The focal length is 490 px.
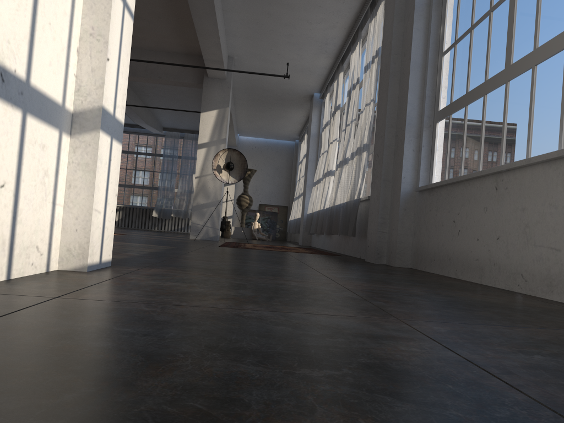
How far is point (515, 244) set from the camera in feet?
10.7

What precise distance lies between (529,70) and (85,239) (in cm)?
311

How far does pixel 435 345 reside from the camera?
4.14 feet

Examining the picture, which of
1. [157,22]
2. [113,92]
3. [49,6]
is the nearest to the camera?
[49,6]

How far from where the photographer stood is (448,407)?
30.6 inches

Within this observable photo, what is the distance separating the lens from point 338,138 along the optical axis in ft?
33.2

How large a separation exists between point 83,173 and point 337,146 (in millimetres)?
8074

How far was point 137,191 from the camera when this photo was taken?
1887cm

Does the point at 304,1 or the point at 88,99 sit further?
the point at 304,1

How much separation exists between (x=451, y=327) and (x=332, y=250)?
7690 millimetres

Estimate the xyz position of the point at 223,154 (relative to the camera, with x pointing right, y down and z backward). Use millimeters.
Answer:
(-1614, -1383, -9971)

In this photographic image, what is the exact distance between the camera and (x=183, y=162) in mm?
18834

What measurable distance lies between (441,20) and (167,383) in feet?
17.7

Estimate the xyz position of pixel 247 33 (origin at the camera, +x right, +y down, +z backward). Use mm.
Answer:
(-1055, -3553, -9204)

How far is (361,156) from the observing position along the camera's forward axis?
7.02 metres

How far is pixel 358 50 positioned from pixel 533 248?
623 centimetres

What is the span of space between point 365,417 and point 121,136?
2.42 m

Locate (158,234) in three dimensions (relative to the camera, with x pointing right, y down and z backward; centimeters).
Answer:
(-360, 30, -1217)

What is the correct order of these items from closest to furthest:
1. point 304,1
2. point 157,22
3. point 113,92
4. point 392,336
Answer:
1. point 392,336
2. point 113,92
3. point 304,1
4. point 157,22

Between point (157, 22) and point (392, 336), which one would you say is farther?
point (157, 22)

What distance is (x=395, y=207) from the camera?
214 inches

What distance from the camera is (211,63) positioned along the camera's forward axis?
9.51 m
